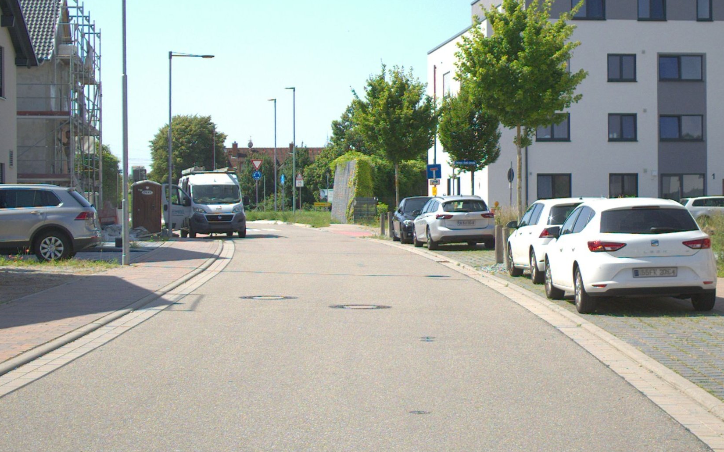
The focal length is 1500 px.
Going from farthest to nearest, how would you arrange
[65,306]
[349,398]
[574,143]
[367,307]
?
[574,143], [367,307], [65,306], [349,398]

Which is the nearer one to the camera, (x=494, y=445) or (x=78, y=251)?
(x=494, y=445)

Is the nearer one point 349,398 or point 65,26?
point 349,398

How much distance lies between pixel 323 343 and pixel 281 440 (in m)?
5.99

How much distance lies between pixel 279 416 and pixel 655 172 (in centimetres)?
6315

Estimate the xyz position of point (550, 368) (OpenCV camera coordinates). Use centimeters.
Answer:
(169, 128, 1350)

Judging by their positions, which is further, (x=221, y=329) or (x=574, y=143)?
(x=574, y=143)

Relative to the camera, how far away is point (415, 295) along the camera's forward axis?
2261 cm

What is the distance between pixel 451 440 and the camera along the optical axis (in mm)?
9467

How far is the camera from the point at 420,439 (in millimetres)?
9596

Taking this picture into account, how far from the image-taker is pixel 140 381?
12143 millimetres

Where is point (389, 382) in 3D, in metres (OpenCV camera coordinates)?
(0.22, 1.27, 12.25)

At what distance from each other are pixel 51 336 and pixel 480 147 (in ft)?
155

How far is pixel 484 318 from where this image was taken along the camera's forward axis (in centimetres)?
1872

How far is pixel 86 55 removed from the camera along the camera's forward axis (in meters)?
49.3

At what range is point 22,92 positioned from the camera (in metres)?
41.4

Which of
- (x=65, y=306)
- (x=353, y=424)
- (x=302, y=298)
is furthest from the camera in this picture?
(x=302, y=298)

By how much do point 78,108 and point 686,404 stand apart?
39732mm

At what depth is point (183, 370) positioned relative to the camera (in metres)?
12.9

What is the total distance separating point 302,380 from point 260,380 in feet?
1.17

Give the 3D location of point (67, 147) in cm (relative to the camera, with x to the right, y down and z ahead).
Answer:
(-1029, -273, 5247)

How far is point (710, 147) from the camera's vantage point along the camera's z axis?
72.0m

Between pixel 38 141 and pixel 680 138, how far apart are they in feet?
112
